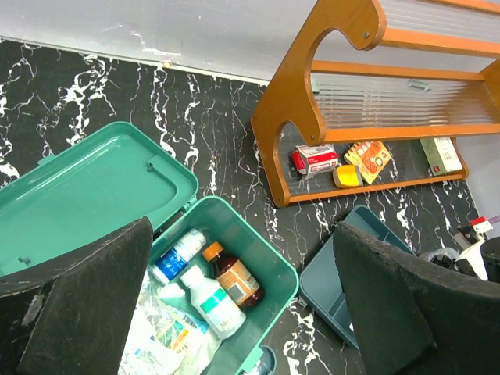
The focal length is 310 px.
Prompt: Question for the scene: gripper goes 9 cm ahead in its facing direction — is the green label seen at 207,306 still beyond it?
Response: Nope

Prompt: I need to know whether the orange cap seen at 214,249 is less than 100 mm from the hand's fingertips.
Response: Nope

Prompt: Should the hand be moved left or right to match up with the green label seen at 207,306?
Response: Left

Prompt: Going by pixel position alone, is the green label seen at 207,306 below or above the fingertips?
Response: Below

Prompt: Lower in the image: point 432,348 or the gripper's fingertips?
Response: Point 432,348

